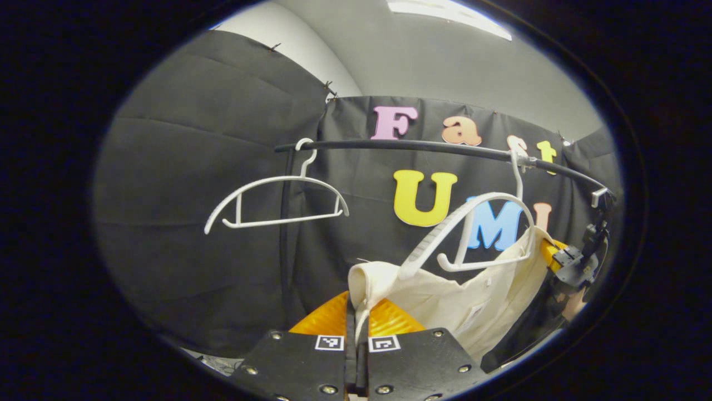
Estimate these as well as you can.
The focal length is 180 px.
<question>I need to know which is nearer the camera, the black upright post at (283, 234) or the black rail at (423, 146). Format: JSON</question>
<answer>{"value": "black rail"}</answer>
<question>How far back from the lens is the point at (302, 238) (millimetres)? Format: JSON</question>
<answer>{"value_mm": 1050}</answer>
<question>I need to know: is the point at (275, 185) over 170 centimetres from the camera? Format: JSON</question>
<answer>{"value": false}</answer>
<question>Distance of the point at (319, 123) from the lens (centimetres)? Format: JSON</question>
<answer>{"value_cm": 117.4}</answer>
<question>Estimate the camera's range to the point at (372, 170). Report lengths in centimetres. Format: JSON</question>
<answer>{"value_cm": 101.1}</answer>
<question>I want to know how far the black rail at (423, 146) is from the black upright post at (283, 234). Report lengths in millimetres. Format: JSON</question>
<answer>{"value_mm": 387}</answer>
